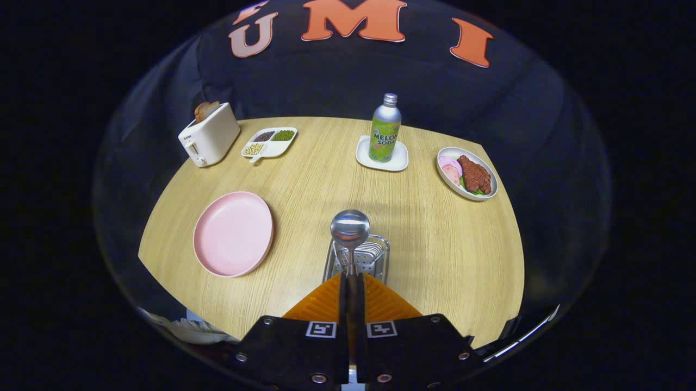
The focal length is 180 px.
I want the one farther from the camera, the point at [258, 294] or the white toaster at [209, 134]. The white toaster at [209, 134]
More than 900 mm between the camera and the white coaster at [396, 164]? No
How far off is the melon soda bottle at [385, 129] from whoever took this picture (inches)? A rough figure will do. About 14 in
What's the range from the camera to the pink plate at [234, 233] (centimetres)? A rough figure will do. About 31 cm
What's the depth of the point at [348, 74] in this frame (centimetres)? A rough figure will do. About 49 cm
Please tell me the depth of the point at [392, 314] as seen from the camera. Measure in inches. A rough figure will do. About 3 in
